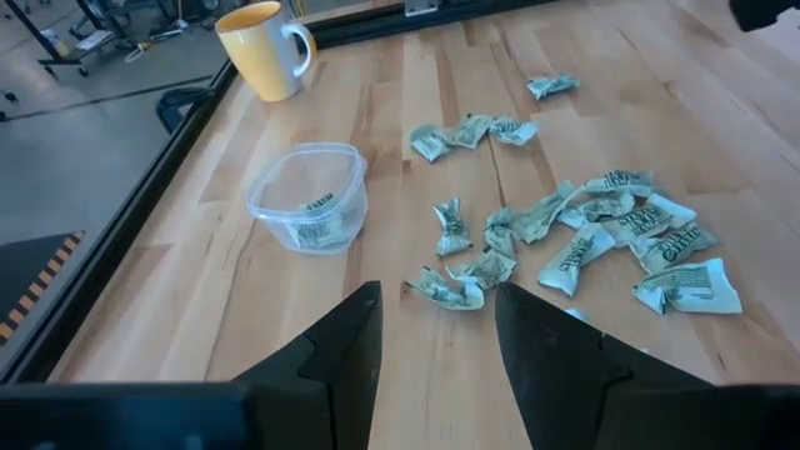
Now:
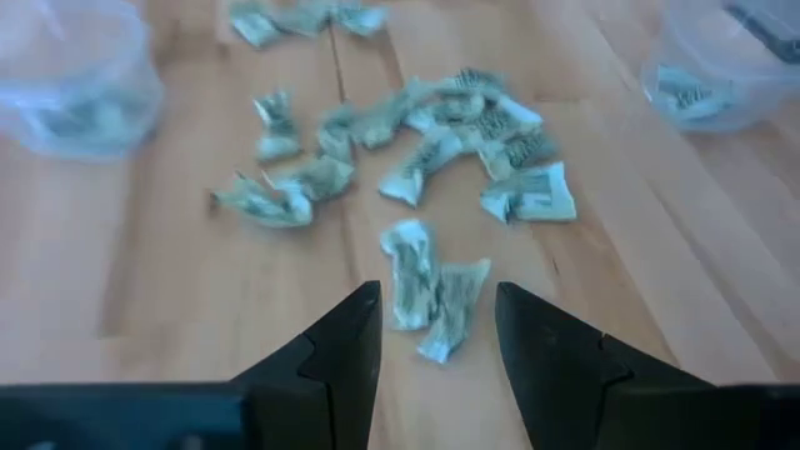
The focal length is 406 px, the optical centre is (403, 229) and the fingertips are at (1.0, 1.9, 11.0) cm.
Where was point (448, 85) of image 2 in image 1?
[597, 185]
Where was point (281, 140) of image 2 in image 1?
[455, 238]
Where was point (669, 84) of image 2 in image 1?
out of view
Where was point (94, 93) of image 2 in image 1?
[332, 211]
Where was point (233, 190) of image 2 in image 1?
[421, 279]
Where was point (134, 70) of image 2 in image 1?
[357, 192]
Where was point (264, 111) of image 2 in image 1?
[441, 215]
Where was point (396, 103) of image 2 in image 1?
[550, 203]
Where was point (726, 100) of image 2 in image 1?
out of view
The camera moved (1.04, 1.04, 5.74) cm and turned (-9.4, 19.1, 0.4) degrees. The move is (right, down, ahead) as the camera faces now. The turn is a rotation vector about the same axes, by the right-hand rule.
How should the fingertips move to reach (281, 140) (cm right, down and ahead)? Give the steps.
In image 1: (455, 238)
Lens distortion: small
Without the rotation = (455, 238) rotated by (9.4, -19.1, -0.4) degrees = (318, 170)
Parallax in x = 318 - 281 = 37 px
Pixels from centre = 318 - 403 = -85 px
Depth = (focal length * move right - pixels from centre * move ahead) / parallax = (406 * 1.04 - (-85) * 5.74) / 37 = (422.24 - (-487.9)) / 37 = 910.14 / 37 = 24.6 cm
Right of the camera = (x - centre x) * depth / focal length = (281 - 403) * 24.6 / 406 = -7.4 cm
Down from the camera = (y - centre y) * depth / focal length = (140 - 229) * 24.6 / 406 = -5.4 cm
From the fingertips = (right, down, depth) - fingertips = (-7.4, -5.4, 24.6) - (1.0, 1.9, 11.0) = (-8.4, -7.3, 13.6) cm
Between the fingers? no
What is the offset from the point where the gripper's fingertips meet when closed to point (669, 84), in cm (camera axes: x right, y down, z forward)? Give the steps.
In image 1: out of view, so can't triangulate
Depth by eye ≈ 27.8 cm
Right of the camera ≈ 18.4 cm
Down from the camera ≈ -10.1 cm
From the fingertips = (right, down, depth) - fingertips = (18.4, -10.1, 27.8) - (1.0, 1.9, 11.0) = (17.4, -12.0, 16.8) cm
Between the fingers? no
